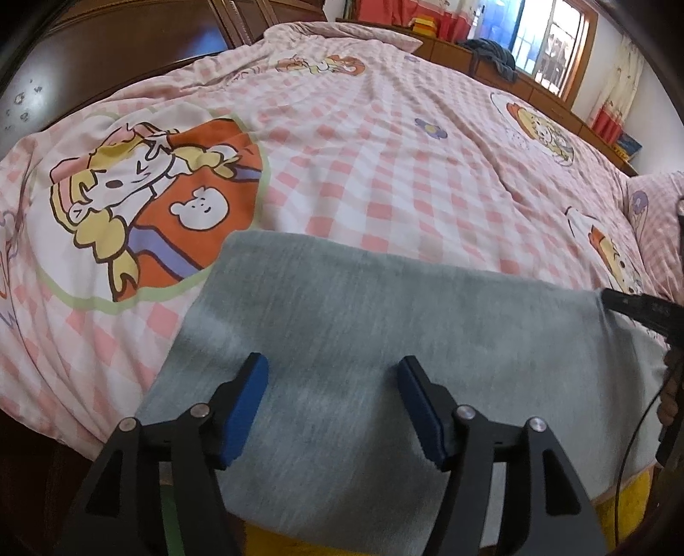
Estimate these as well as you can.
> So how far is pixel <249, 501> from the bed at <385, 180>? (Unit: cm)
23.6 cm.
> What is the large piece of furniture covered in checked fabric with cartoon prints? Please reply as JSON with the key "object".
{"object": "bed"}
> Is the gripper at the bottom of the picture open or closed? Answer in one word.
Open
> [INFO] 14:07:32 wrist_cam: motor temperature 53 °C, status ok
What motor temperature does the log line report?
53 °C
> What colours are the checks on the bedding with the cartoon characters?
Pink and white
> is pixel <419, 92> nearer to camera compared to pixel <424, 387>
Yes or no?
No.
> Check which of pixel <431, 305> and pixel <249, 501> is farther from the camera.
Pixel <431, 305>.
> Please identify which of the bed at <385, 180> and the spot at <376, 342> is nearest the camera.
The spot at <376, 342>.
